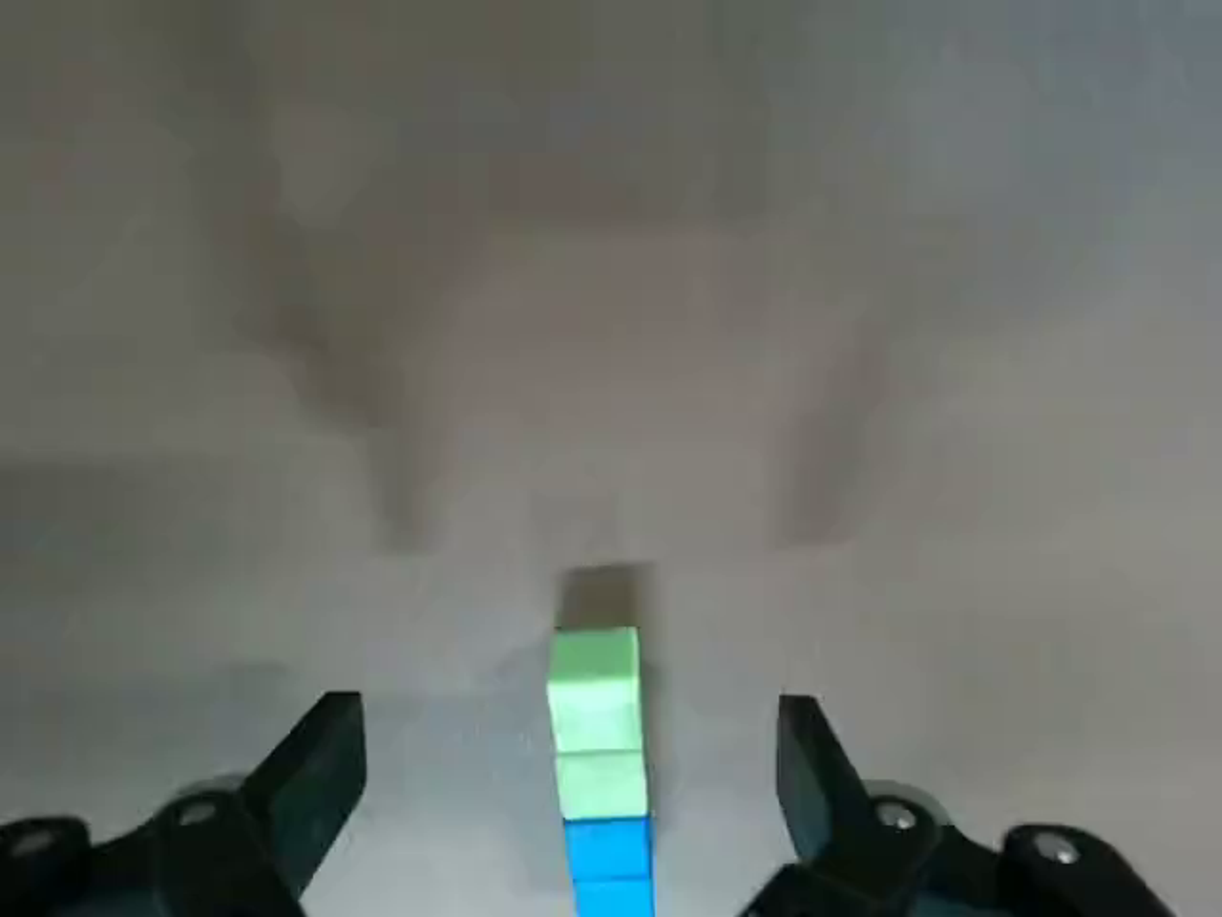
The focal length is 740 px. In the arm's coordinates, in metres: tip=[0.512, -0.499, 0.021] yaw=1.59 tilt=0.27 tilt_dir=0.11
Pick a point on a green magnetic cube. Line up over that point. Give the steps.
Green magnetic cube: pixel (594, 684)
Spot straight below the gripper: (575, 695)
Offset right in the image ~ 0.004 m
Offset up in the image ~ 0.002 m
Image right, in the arm's axes = (cos(yaw), sin(yaw)) = (cos(1.59), sin(1.59)) = (-0.019, 1.000)
Image up, in the arm's axes = (-sin(yaw), cos(yaw)) = (-1.000, -0.019)
Move = offset right * image right + offset up * image up = 0.004 * (-0.019, 1.000) + 0.002 * (-1.000, -0.019) = (-0.002, 0.004) m
New position = tip + move = (0.512, -0.499) + (-0.002, 0.004) = (0.510, -0.495) m
Length of the move = sqrt((-0.002)**2 + 0.004**2) = 0.004 m
Lined up before moving (within 0.02 m)? 0.004 < 0.02, so yes
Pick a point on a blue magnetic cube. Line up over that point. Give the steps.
Blue magnetic cube: pixel (611, 856)
Spot straight below the gripper: (575, 695)
Offset right in the image ~ 0.007 m
Offset up in the image ~ -0.048 m
Image right, in the arm's axes = (cos(yaw), sin(yaw)) = (cos(1.59), sin(1.59)) = (-0.019, 1.000)
Image up, in the arm's axes = (-sin(yaw), cos(yaw)) = (-1.000, -0.019)
Move = offset right * image right + offset up * image up = 0.007 * (-0.019, 1.000) + (-0.048) * (-1.000, -0.019) = (0.048, 0.008) m
New position = tip + move = (0.512, -0.499) + (0.048, 0.008) = (0.560, -0.491) m
Length of the move = sqrt(0.048**2 + 0.008**2) = 0.049 m
Lined up before moving (within 0.02 m)? 0.049 >= 0.02, so no
